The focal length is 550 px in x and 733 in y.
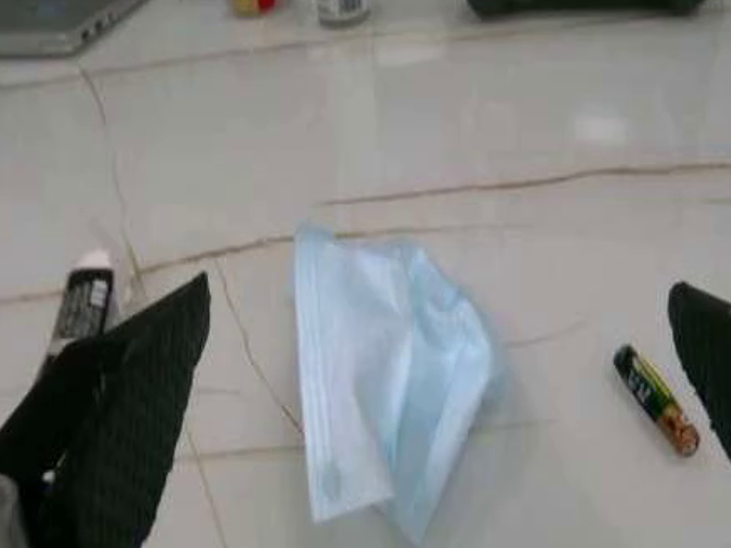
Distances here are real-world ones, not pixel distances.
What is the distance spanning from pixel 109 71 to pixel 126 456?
0.56 metres

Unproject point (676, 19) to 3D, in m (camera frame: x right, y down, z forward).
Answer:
(0.280, -0.172, 0.479)

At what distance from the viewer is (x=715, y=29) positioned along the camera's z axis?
457mm

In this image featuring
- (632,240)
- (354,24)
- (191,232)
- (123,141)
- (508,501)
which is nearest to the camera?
(508,501)

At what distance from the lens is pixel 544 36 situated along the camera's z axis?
490 mm

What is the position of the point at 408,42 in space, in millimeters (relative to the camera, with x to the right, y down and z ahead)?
(41, -164, 517)

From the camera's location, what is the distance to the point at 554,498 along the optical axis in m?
0.21

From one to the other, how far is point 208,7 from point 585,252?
0.53 meters

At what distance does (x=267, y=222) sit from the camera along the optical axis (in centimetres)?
35.6

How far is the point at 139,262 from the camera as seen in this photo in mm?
347

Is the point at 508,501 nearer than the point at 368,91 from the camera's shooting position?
Yes

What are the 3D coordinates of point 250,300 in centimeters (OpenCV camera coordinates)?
(-6.4, 1.1, 30.9)

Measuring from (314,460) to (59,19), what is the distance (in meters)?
0.63

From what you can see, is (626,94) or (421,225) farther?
(626,94)

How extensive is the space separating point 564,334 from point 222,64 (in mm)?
405

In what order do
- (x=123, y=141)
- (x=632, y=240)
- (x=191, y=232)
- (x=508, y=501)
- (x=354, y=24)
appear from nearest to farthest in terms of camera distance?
(x=508, y=501) → (x=632, y=240) → (x=191, y=232) → (x=123, y=141) → (x=354, y=24)

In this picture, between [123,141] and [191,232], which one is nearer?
[191,232]

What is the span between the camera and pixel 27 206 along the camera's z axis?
40.9 cm

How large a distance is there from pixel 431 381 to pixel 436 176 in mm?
168

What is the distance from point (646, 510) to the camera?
0.20 metres

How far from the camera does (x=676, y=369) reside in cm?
24.0

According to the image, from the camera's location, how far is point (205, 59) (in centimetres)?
55.4

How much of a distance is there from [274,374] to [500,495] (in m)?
0.12
